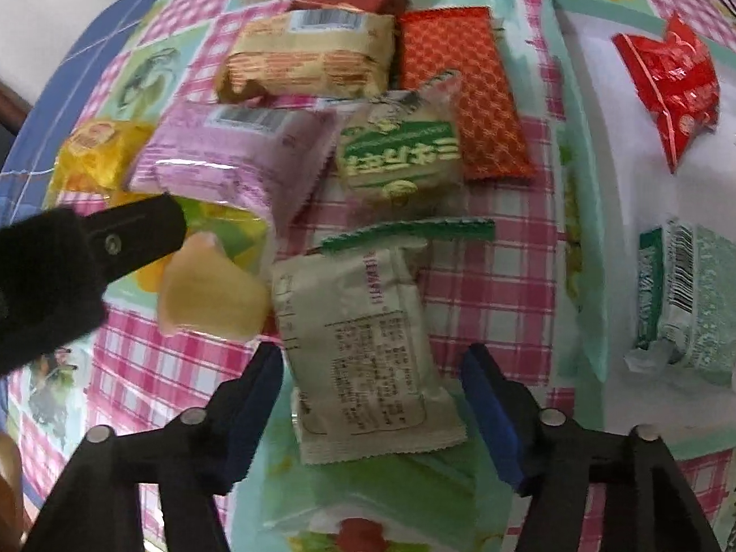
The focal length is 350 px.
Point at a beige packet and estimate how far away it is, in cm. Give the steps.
Position in the image: (363, 344)
Opposite edges: (289, 367), (430, 342)
Size in pixels = √((430 − 289)² + (367 − 342)²) = 143 px
Physical size ≈ 4.8 cm
Distance from the camera = focal length × physical size ÷ size in pixels = 350 × 4.8 ÷ 143 = 11.7 cm
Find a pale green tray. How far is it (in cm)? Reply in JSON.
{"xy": [597, 281], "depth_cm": 10.1}
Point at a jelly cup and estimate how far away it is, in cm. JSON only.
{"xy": [210, 293], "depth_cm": 11.8}
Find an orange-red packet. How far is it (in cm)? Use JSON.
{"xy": [459, 89], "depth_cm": 13.8}
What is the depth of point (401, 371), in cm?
11.2
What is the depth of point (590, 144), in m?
0.108
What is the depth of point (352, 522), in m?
0.110
